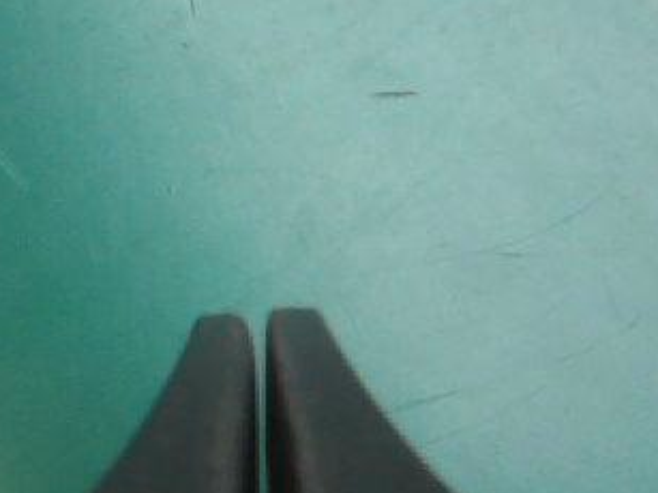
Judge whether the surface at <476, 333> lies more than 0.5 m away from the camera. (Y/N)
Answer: N.
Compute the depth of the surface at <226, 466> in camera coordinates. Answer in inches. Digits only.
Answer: 3.4
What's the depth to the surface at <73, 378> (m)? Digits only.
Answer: 0.215
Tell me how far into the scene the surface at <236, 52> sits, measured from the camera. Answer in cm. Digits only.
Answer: 22.8
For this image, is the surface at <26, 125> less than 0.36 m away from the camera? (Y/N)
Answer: Y.
